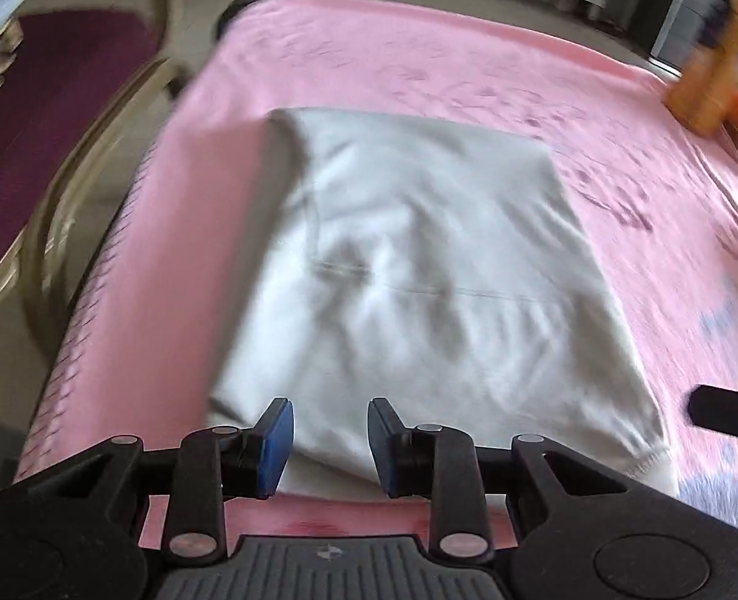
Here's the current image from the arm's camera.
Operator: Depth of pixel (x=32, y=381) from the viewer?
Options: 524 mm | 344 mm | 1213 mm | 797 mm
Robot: 524 mm
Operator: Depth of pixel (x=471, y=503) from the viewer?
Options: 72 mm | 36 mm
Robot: 72 mm
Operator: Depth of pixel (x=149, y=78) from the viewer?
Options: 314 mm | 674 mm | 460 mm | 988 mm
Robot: 314 mm
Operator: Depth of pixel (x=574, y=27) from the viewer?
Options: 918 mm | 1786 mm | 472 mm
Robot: 1786 mm
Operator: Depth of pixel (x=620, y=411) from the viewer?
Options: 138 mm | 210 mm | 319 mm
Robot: 210 mm
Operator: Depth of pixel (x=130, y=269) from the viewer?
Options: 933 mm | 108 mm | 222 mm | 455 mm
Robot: 222 mm
